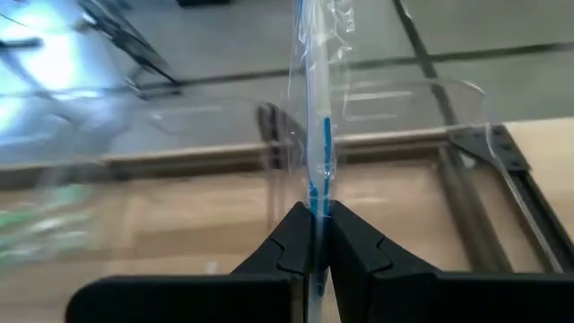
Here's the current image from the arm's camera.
For the point at (449, 37) versus the point at (200, 257), the deeper object is the point at (449, 37).
Of the point at (268, 82) and the point at (540, 123), the one nearer the lens is the point at (540, 123).
Of the two, the point at (163, 76) and the point at (144, 217), the one nearest the camera is the point at (144, 217).
The camera depth at the point at (429, 18) is 2.1 meters.
In the real scene, the point at (144, 217) and the point at (540, 123) are separated by 0.4 meters, point to point.
